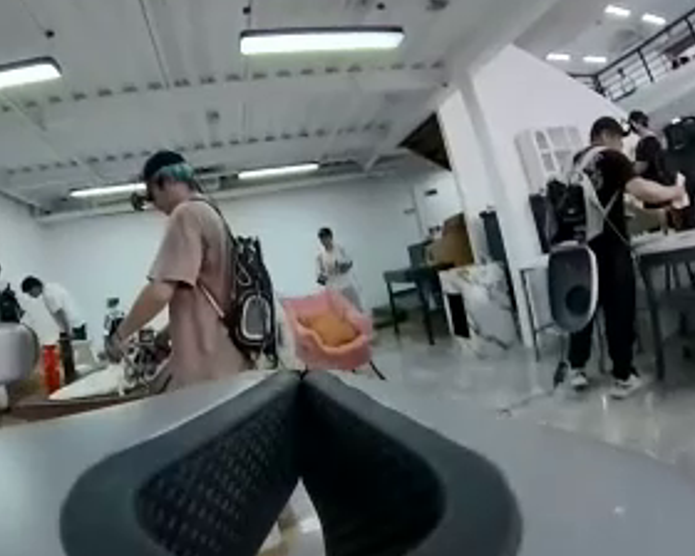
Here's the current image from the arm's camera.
- more distant: the surface at 356,179 or the surface at 520,112: the surface at 356,179
- foreground pick, the surface at 189,326 vs the surface at 93,31: the surface at 189,326
- the surface at 167,88-the surface at 336,157 closer to camera: the surface at 167,88
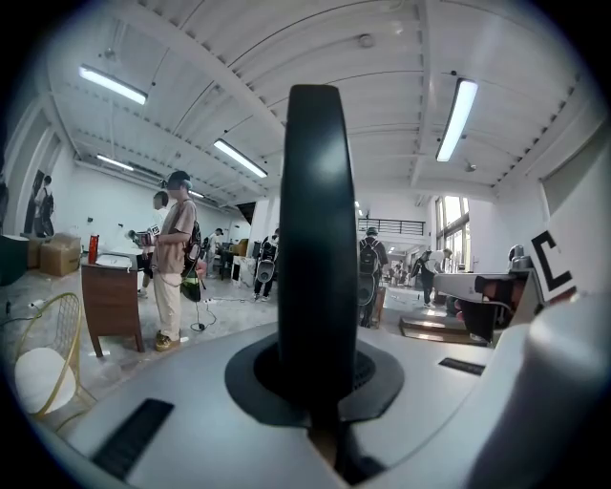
- more distant: the surface at 221,332 or the surface at 208,180: the surface at 208,180
- foreground pick, the surface at 351,144 vs the surface at 256,242: the surface at 351,144
- the surface at 400,329-the surface at 250,116 closer to camera: the surface at 250,116
